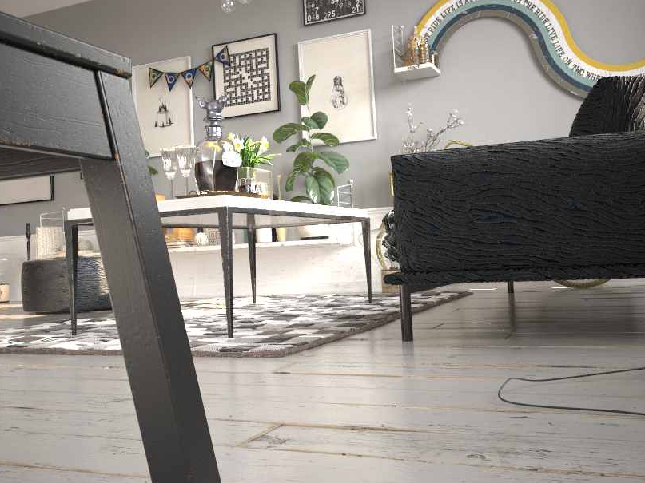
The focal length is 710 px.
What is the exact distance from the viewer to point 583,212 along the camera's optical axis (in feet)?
6.37

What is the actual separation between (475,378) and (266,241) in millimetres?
3639

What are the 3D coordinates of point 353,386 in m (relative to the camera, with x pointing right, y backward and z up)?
(0.07, -1.53, -0.31)

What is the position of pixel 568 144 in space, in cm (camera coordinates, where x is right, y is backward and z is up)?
(70, -201, 28)

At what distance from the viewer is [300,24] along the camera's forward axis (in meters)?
5.31

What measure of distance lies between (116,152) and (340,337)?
187cm

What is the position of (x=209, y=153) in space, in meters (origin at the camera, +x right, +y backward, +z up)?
(-0.41, -2.56, 0.32)

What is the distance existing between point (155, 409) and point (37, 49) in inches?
11.1

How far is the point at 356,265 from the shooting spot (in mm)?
5136

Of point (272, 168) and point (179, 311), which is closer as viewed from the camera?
point (179, 311)

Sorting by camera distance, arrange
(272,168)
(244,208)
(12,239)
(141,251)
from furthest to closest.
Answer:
(12,239)
(272,168)
(244,208)
(141,251)

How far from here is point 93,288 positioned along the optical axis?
4.33 m

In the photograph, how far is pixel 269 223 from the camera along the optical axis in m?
3.69

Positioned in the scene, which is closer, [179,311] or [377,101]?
[179,311]

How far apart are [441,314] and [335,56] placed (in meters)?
2.71

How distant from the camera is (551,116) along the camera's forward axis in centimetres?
459

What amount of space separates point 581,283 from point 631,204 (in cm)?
257

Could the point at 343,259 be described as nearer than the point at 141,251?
No

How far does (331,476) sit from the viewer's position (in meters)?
0.92

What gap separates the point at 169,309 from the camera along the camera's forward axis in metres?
0.57

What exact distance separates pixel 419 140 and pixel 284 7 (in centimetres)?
155

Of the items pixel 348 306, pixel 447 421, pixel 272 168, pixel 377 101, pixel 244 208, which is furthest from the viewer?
pixel 272 168

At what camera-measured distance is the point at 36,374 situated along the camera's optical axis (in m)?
1.93
